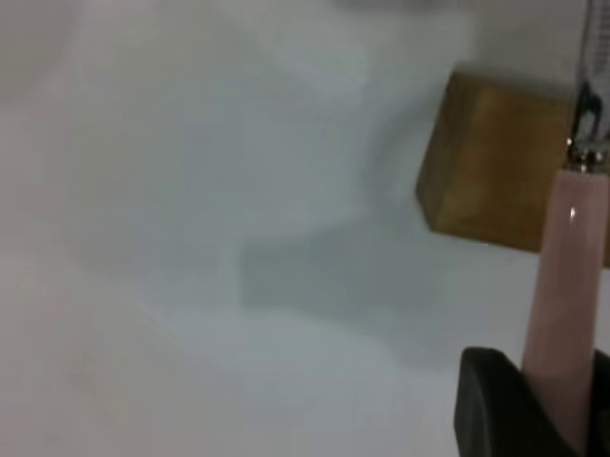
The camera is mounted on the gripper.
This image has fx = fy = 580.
How far does the point at x=579, y=319 lie from the point of view of this shot?
~101 millimeters
What's the camera depth reading for the point at x=511, y=143?
~136 millimeters
depth of the point at x=42, y=158
~167 millimeters
Tell me how far it is between the point at x=294, y=326 and the point at x=579, y=319.
~98 millimeters
The point at x=585, y=411 — depth?
~111 millimeters
Distance of the point at x=394, y=404 relative to the point at x=511, y=143?
~100 millimeters
Tell me how far into the scene the point at x=116, y=298 sits, measured from the camera.
~185 millimeters
